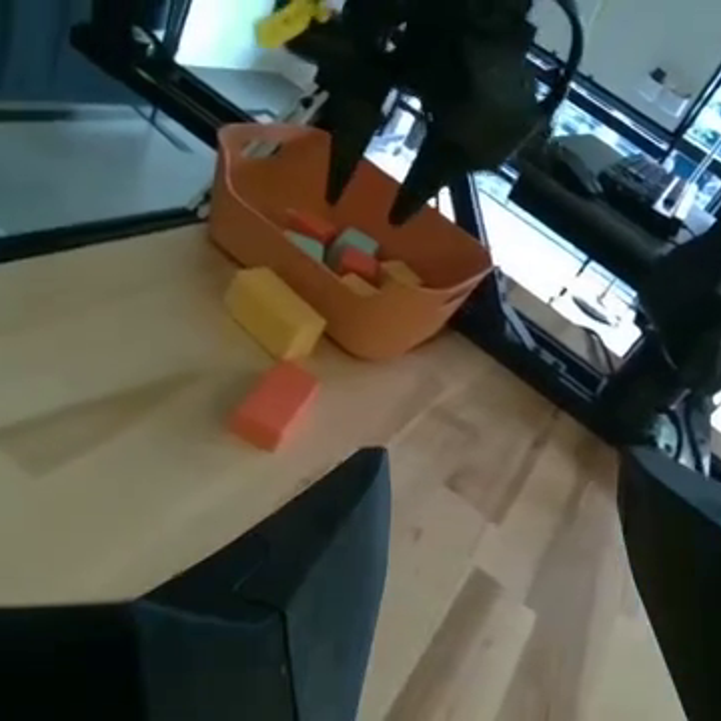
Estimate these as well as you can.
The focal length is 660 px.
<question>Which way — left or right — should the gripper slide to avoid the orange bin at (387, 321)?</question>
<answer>right</answer>
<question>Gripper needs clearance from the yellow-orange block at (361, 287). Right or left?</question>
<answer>right</answer>
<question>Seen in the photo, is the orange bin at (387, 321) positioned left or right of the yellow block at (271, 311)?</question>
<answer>right</answer>
